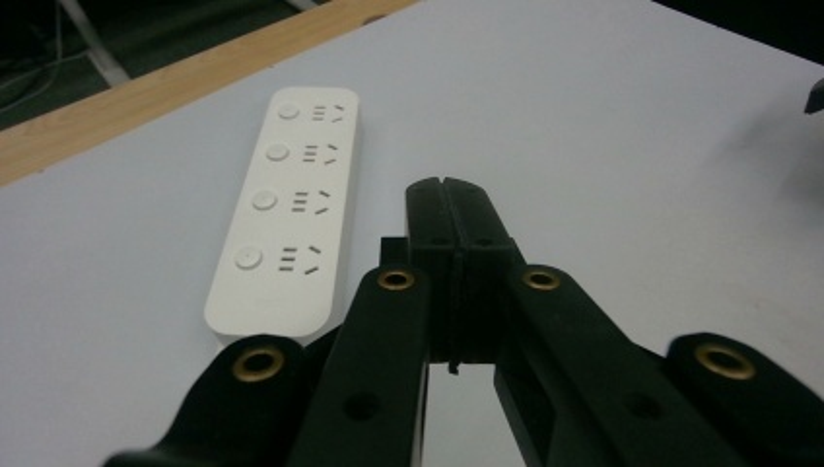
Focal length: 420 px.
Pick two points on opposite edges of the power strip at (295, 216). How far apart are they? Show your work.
Physical size ≈ 6.8 cm
Edge pixels: (236, 211), (346, 222)
Size in the image = √((346 − 236)² + (222 − 211)²) = 111 px
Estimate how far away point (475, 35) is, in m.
0.440
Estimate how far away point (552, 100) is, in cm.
38.0
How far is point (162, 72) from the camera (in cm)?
41.9
